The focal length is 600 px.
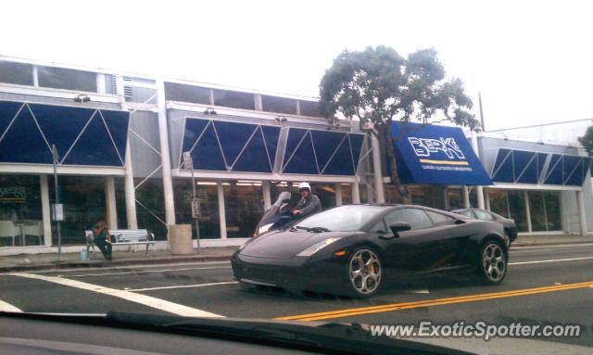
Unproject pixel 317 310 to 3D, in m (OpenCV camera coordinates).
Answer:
(0.22, 1.40, 6.38)

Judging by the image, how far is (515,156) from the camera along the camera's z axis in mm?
30891

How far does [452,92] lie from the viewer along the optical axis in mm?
23266

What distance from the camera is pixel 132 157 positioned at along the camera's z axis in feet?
66.7

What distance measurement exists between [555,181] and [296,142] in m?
17.4

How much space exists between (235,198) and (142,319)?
19291 millimetres

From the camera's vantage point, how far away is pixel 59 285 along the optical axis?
859 cm

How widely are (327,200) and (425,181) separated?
13.8ft

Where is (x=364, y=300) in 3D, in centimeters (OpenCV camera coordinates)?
(79, 144, 701)

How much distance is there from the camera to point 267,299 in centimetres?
708

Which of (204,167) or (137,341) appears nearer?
(137,341)

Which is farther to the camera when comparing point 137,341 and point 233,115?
point 233,115

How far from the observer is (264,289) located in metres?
7.65

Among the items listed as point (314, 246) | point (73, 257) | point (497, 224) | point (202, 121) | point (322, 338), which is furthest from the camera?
point (202, 121)

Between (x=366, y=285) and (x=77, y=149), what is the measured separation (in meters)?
13.9

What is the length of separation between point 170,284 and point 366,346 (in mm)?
6100

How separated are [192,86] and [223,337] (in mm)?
19641

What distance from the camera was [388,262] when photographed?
7500 mm

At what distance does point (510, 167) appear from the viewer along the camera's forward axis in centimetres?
3086

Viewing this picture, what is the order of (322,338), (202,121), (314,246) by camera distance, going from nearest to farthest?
(322,338) < (314,246) < (202,121)

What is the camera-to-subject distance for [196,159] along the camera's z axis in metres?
20.8

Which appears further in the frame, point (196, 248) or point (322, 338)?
point (196, 248)

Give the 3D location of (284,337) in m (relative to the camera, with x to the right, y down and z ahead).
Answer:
(-0.06, 0.89, 3.35)
